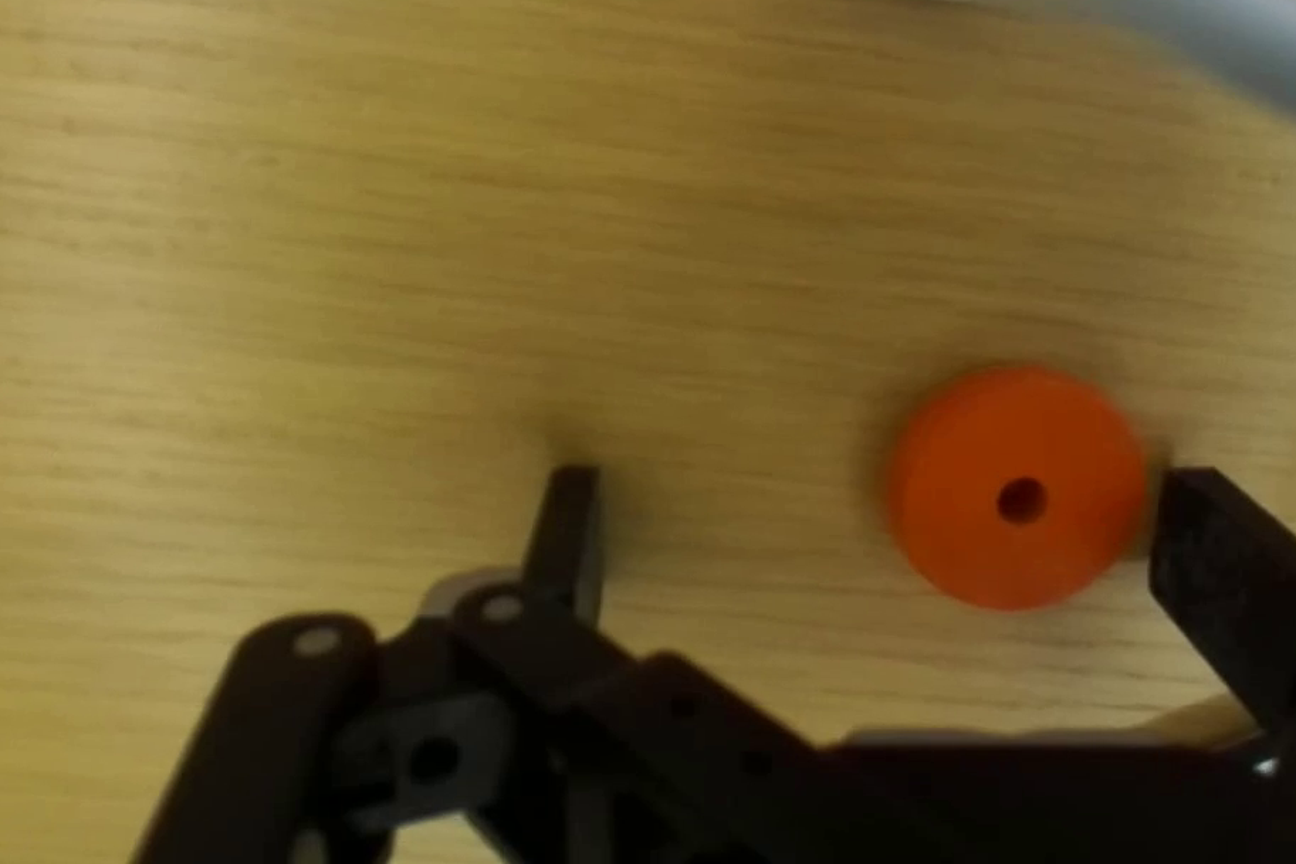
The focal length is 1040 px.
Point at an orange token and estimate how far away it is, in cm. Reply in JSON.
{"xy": [1018, 471], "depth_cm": 14.6}
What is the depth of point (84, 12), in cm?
13.6
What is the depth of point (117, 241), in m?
0.14
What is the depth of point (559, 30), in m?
0.14
